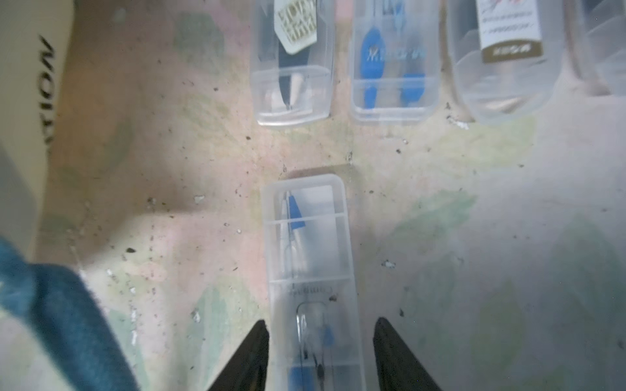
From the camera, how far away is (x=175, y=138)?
0.443 feet

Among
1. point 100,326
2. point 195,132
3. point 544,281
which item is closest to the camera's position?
point 100,326

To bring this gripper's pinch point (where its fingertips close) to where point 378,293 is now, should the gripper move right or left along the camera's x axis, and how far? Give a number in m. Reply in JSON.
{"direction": "right", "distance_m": 0.032}

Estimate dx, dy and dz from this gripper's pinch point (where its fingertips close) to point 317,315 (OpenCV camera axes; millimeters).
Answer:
(1, 4, 17)

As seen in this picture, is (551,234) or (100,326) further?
(551,234)

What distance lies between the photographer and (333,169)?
0.398 ft

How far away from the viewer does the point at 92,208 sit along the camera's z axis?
0.453ft

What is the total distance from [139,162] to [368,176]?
0.140 m

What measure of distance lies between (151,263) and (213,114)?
9.0cm

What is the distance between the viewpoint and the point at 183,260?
0.127 meters

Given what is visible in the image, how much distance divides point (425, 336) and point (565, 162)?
0.105 m

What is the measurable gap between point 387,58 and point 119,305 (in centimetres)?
19.6

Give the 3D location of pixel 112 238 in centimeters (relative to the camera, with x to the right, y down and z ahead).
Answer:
(-12.4, 2.1, 13.4)

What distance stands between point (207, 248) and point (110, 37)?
0.152m

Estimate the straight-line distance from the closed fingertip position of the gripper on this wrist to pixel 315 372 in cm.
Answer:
3.2

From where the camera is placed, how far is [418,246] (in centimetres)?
11.2

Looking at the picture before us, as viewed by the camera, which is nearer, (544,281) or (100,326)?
(100,326)

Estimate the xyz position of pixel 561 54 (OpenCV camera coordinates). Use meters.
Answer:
(0.111, -0.061, 0.098)

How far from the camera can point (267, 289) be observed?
119 millimetres

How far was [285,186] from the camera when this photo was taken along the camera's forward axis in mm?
119

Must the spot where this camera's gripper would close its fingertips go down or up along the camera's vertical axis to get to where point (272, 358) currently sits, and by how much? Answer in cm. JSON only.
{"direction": "down", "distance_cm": 2.6}

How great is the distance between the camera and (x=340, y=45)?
0.127 metres

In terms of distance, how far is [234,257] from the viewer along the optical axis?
0.123m

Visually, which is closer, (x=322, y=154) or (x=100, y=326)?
(x=100, y=326)

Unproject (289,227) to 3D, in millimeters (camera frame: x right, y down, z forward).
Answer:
(-13, 13, 117)

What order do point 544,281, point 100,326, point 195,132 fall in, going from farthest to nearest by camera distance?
point 195,132 → point 544,281 → point 100,326

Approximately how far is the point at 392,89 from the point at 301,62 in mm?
47
